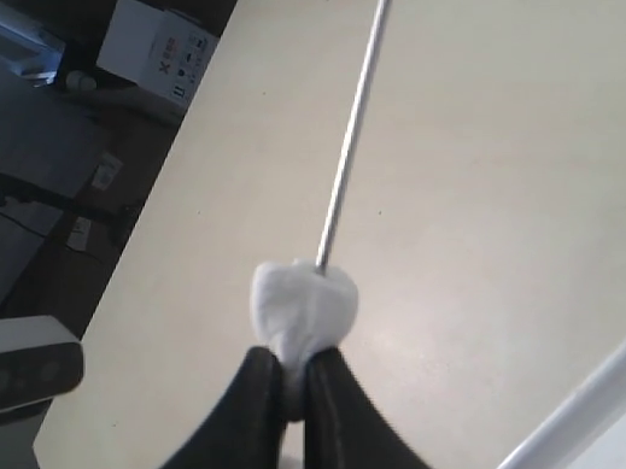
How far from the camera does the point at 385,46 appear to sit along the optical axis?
1.763 ft

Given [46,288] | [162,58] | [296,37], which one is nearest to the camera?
[296,37]

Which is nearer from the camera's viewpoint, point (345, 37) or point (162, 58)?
point (345, 37)

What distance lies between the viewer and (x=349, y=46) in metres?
0.584

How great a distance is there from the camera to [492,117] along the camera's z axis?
0.409 meters

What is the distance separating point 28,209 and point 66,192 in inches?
4.77

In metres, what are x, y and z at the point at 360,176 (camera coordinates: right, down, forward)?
(0.039, -0.048, 0.496)

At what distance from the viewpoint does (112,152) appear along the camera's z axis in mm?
1852

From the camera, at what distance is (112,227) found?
5.482 ft

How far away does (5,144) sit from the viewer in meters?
1.749

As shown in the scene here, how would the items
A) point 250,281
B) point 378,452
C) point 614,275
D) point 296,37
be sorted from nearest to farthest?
point 378,452, point 614,275, point 250,281, point 296,37

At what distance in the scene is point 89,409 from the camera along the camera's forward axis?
746 mm

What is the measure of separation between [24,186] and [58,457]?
87.7cm

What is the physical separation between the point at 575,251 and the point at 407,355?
0.123 meters

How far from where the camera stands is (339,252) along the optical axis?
1.578ft

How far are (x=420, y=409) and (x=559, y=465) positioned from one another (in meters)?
0.092

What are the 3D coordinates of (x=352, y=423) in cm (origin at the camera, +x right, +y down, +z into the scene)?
(0.6, 2.8, 8.7)

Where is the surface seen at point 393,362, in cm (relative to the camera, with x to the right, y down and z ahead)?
(5.3, 8.5, 39.6)

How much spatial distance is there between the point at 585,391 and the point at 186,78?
147.0cm

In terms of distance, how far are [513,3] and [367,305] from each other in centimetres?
24.2

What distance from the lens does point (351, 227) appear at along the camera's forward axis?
481mm

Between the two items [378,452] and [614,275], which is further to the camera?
[614,275]

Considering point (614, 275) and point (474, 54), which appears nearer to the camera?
point (614, 275)
